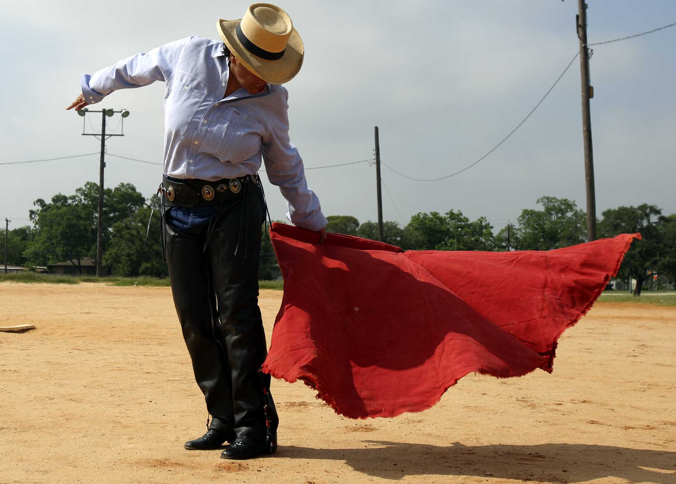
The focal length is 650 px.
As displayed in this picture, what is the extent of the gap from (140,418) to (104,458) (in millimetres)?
1029

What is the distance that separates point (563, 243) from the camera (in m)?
70.6

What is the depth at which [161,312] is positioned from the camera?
12.6m

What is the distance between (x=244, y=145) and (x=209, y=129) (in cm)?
18

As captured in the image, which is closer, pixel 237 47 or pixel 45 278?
pixel 237 47

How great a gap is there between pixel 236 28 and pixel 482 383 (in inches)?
155

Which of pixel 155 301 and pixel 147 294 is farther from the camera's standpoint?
pixel 147 294

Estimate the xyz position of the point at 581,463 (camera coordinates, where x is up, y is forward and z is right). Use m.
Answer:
(-1.10, 3.23, 1.21)

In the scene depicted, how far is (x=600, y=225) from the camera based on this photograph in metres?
49.1

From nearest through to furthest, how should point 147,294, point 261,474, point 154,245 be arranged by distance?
1. point 261,474
2. point 147,294
3. point 154,245

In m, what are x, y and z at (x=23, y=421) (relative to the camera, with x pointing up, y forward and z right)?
(-1.04, 3.76, -1.82)

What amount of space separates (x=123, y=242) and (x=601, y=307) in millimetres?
49860

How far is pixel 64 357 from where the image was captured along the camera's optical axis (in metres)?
6.51

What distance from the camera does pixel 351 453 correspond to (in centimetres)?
339

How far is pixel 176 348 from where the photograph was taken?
762cm

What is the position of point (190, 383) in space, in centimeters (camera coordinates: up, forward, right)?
(-118, 542, -122)

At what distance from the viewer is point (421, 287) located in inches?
136

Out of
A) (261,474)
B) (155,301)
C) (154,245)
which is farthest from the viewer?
(154,245)

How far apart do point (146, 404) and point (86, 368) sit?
1.60 metres

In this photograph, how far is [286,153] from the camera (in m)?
3.43

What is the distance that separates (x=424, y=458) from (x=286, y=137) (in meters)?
1.80

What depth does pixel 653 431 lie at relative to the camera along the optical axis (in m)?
4.14

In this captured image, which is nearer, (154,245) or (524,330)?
(524,330)
